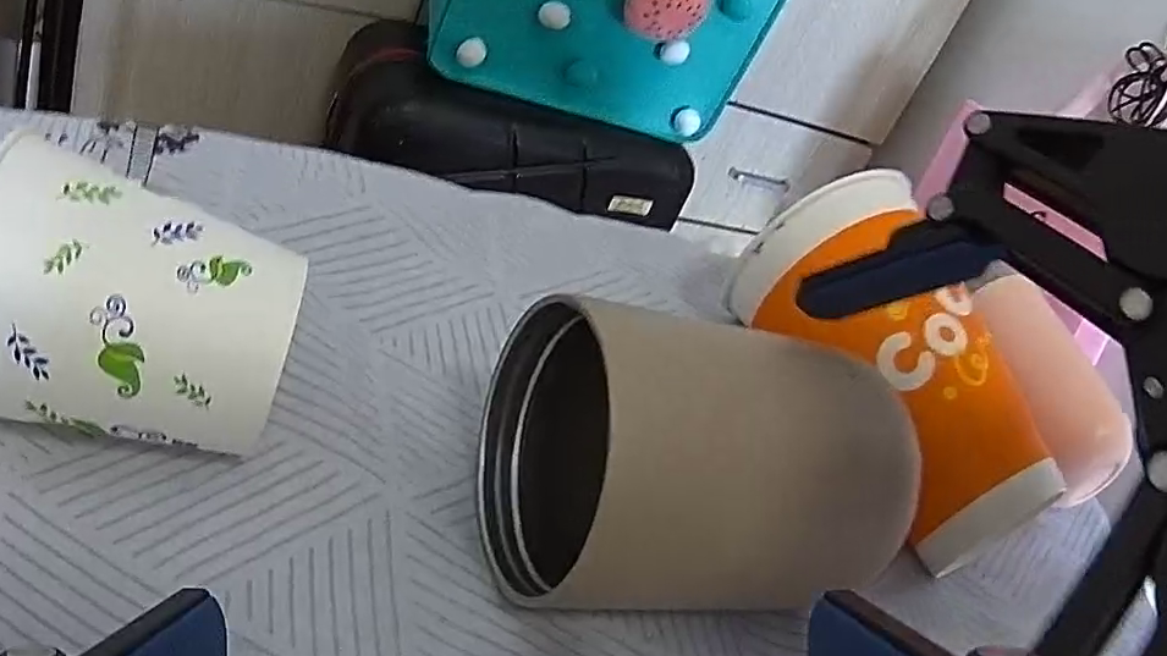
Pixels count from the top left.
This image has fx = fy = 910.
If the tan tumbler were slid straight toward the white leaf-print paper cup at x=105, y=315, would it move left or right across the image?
left
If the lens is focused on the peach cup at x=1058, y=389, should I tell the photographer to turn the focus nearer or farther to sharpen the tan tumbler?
nearer
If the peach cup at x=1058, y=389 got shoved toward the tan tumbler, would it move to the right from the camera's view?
no
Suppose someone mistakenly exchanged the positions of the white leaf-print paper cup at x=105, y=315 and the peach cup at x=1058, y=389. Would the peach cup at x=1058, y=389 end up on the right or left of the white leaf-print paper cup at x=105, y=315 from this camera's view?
left
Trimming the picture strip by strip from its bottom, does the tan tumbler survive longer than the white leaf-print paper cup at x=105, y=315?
no
